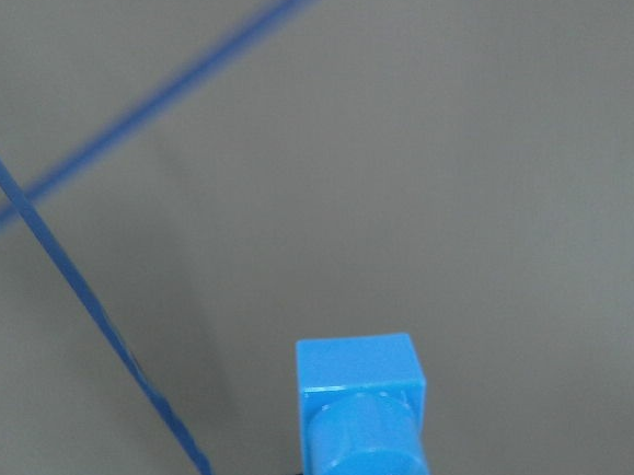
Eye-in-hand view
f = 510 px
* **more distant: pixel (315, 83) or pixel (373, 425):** pixel (315, 83)
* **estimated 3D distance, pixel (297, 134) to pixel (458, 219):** 10.2 cm
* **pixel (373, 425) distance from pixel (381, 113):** 19.6 cm
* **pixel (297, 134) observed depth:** 28.1 cm
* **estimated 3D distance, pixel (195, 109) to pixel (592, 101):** 21.6 cm
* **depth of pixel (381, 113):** 27.8 cm
